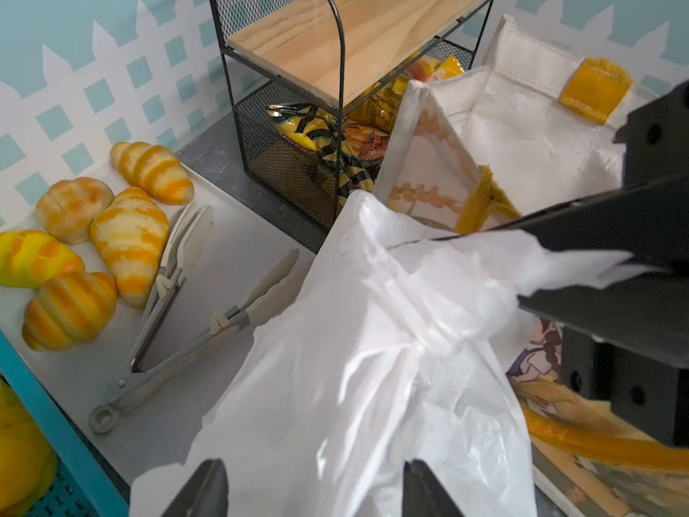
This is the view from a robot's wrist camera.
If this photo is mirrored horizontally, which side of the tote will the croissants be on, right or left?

right

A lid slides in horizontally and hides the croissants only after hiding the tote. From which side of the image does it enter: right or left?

right

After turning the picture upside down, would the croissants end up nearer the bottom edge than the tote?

no

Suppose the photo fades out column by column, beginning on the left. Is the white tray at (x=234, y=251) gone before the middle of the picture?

yes

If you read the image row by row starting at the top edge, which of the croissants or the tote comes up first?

the tote

